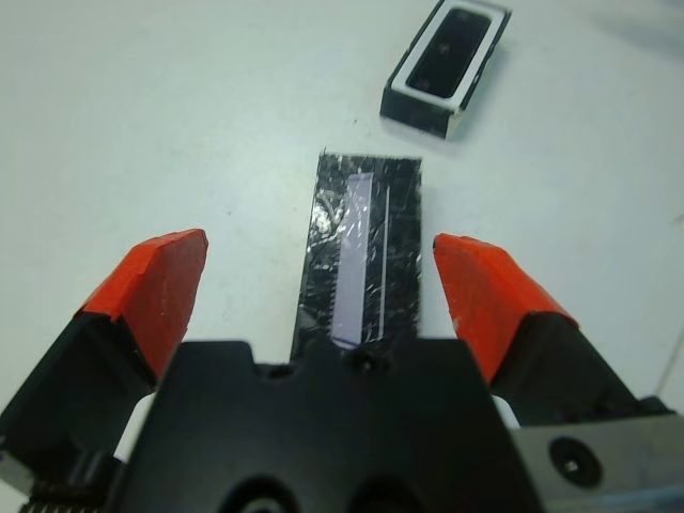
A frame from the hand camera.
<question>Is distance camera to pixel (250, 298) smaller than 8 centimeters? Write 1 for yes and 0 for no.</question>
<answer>0</answer>
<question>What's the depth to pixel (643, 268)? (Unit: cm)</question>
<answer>Roughly 17.5 centimeters.</answer>
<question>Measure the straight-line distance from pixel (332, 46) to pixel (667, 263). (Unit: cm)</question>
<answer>Roughly 25.0 centimeters.</answer>
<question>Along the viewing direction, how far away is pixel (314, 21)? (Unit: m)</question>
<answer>Roughly 0.237 meters.</answer>
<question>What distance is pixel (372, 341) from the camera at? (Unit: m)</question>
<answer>Roughly 0.130 meters.</answer>
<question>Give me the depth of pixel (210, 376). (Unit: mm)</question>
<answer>Roughly 53 millimeters.</answer>
